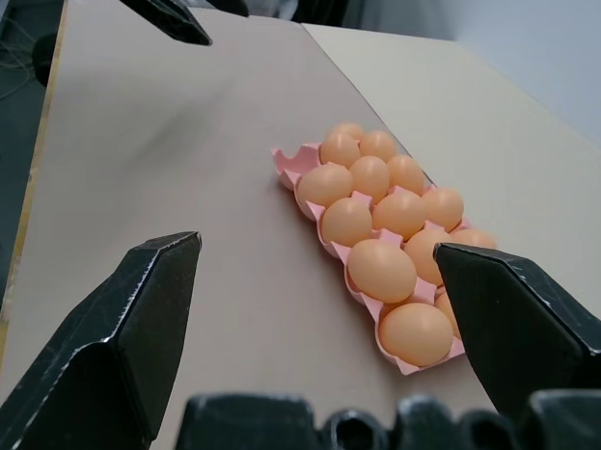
### Which one is more in the foreground, the spot at (24, 273) or the spot at (147, 386)?
The spot at (147, 386)

### Which one is more in the foreground, the spot at (381, 369) or the spot at (82, 178)?
The spot at (381, 369)

### Which one is more in the foreground, the spot at (285, 267) or the spot at (75, 26)?
The spot at (285, 267)

### need distance the spot at (24, 273) to the spot at (75, 26)
Round it.
Approx. 44 cm

### What is the true 3D distance from the spot at (381, 369) to the spot at (262, 193)? Round it.
Approx. 19 cm

### depth from camera for the spot at (262, 193)
Round it.
Approx. 36 cm

